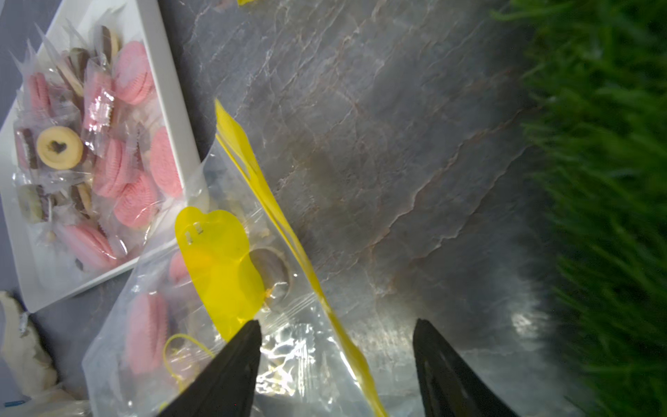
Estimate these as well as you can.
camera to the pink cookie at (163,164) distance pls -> about 0.165m
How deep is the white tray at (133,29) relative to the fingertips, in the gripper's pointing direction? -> about 0.167m
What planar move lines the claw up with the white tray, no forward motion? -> 0.169m to the left / 0.121m up
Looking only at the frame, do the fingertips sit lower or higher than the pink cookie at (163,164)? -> lower
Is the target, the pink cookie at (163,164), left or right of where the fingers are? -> left
